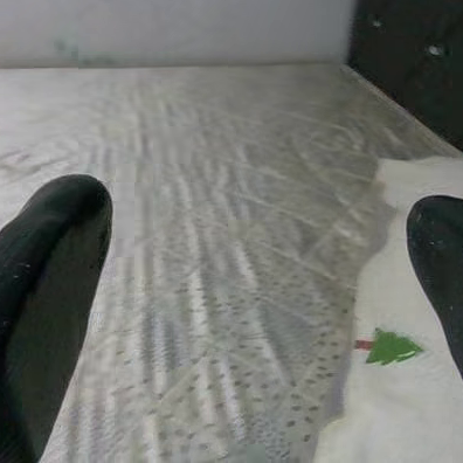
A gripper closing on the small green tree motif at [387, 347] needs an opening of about 36 mm.
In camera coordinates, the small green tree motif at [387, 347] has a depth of 396 mm.
